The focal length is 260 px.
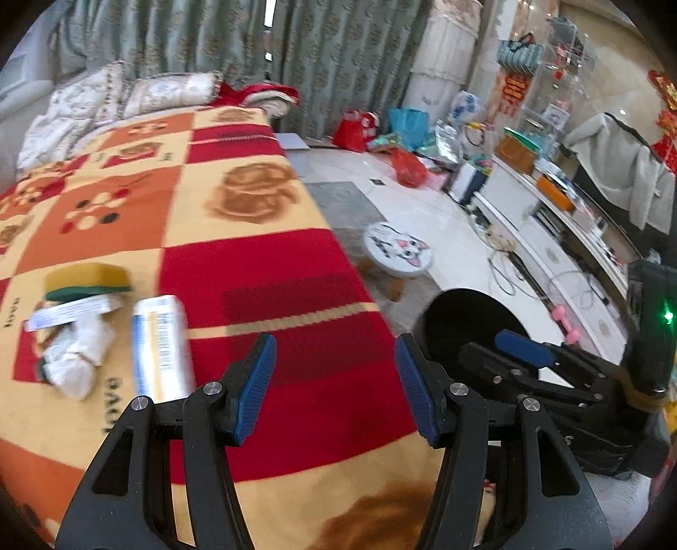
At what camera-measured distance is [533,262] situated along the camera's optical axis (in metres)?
1.222

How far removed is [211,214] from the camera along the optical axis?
332 mm

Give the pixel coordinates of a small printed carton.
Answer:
(72, 311)

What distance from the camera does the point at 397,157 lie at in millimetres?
1656

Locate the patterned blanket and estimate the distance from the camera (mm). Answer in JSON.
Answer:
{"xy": [271, 270], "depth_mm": 284}

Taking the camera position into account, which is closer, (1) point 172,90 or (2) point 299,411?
(2) point 299,411

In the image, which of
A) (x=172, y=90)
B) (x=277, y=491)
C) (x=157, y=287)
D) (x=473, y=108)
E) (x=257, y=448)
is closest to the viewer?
(x=277, y=491)

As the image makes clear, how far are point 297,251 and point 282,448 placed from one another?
220mm

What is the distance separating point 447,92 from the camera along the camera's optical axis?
1.626 metres

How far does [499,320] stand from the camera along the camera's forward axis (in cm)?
34.3

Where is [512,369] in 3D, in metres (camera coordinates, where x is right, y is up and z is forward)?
(0.112, -0.058, 0.129)

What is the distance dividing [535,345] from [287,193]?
0.387m

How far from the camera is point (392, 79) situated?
175.5 centimetres

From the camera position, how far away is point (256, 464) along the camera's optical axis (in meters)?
0.150

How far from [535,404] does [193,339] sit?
0.812 feet

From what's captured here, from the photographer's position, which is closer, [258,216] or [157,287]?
[157,287]

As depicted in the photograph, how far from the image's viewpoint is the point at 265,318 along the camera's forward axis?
24.2 centimetres

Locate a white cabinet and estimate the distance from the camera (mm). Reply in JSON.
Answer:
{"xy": [550, 228], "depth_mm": 1118}

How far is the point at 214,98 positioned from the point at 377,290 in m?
1.356

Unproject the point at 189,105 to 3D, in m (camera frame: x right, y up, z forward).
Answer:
(-0.810, 0.953, 1.056)
